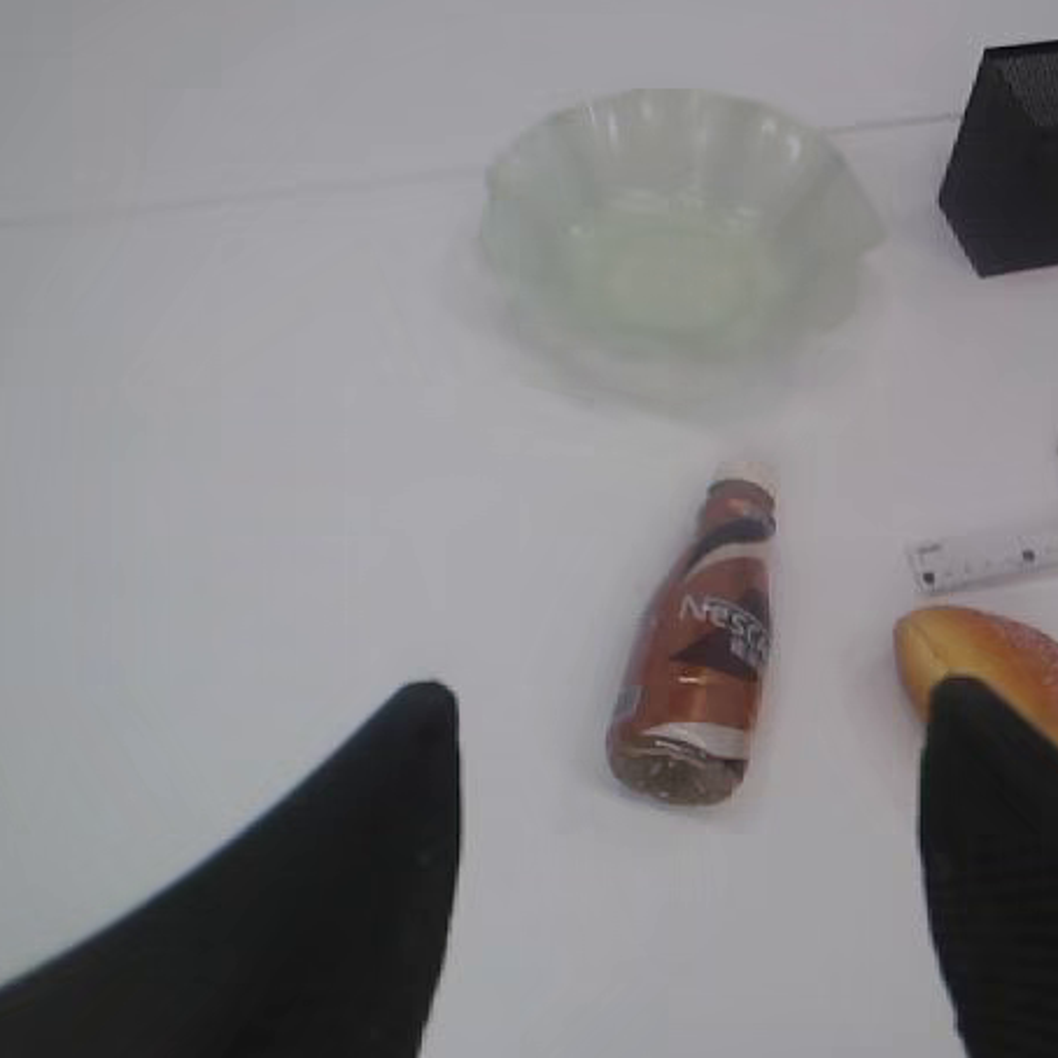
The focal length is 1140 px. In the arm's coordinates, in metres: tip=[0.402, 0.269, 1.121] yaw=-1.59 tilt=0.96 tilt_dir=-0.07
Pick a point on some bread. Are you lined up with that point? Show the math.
Bread: pixel (1003, 651)
Spot straight below the gripper: below the picture
Error right in the picture: about 0.156 m
Error up in the picture: about 0.157 m
Picture right, in the arm's axes = (cos(yaw), sin(yaw)) = (cos(-1.59), sin(-1.59)) = (-0.019, -1.000)
Picture up, in the arm's axes = (-sin(yaw), cos(yaw)) = (1.000, -0.019)
Move = error right * picture right + error up * picture up = 0.156 * (-0.019, -1.000) + 0.157 * (1.000, -0.019) = (0.154, -0.159) m
Goal = tip + move = (0.402, 0.269) + (0.154, -0.159) = (0.556, 0.110) m
Length of the move = sqrt(0.154^2 + (-0.159)^2) = 0.221 m
Lined up (within 0.02 m)? 0.221 >= 0.02, so no
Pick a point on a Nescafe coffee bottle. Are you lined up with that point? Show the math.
Nescafe coffee bottle: pixel (693, 686)
Spot straight below the gripper: below the picture
Error right in the picture: about 0.028 m
Error up in the picture: about 0.138 m
Picture right, in the arm's axes = (cos(yaw), sin(yaw)) = (cos(-1.59), sin(-1.59)) = (-0.019, -1.000)
Picture up, in the arm's axes = (-sin(yaw), cos(yaw)) = (1.000, -0.019)
Move = error right * picture right + error up * picture up = 0.028 * (-0.019, -1.000) + 0.138 * (1.000, -0.019) = (0.137, -0.031) m
Goal = tip + move = (0.402, 0.269) + (0.137, -0.031) = (0.539, 0.238) m
Length of the move = sqrt(0.137^2 + (-0.031)^2) = 0.140 m
Lined up (within 0.02 m)? 0.140 >= 0.02, so no
